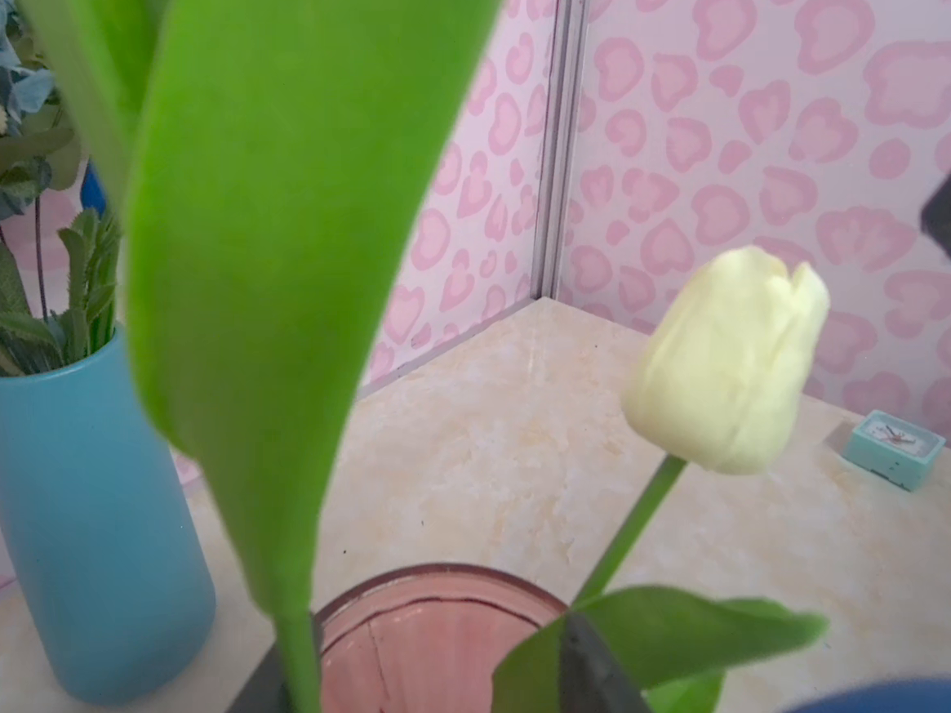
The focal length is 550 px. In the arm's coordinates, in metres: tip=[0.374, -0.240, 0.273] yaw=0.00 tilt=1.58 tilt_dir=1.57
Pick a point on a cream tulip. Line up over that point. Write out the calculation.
Cream tulip: at (713, 394)
Spot straight below the gripper: (428, 647)
Gap right in the image ≈ 0.055 m
Gap up in the image ≈ 0.025 m
Image right, in the arm's axes = (cos(yaw), sin(yaw)) = (cos(0.00), sin(0.00)) = (1.000, 0.000)
Image up, in the arm's axes = (-sin(yaw), cos(yaw)) = (0.000, 1.000)
Move = gap right · image right + gap up · image up = 0.055 · (1.000, 0.000) + 0.025 · (0.000, 1.000) = (0.055, 0.025) m
New position = tip + move = (0.374, -0.240) + (0.055, 0.025) = (0.429, -0.215) m
Length of the move = √(0.055² + 0.025²) = 0.060 m
Lined up already (within 0.02 m)? 0.060 ≥ 0.02, so no
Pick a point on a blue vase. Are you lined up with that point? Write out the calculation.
Blue vase: at (82, 475)
Spot straight below the gripper: (428, 647)
Gap right in the image ≈ -0.174 m
Gap up in the image ≈ 0.158 m
Image right, in the arm's axes = (cos(yaw), sin(yaw)) = (cos(0.00), sin(0.00)) = (1.000, 0.000)
Image up, in the arm's axes = (-sin(yaw), cos(yaw)) = (0.000, 1.000)
Move = gap right · image right + gap up · image up = -0.174 · (1.000, 0.000) + 0.158 · (0.000, 1.000) = (-0.174, 0.158) m
New position = tip + move = (0.374, -0.240) + (-0.174, 0.158) = (0.200, -0.082) m
Length of the move = √((-0.174)² + 0.158²) = 0.235 m
Lined up (within 0.02 m)? 0.235 ≥ 0.02, so no
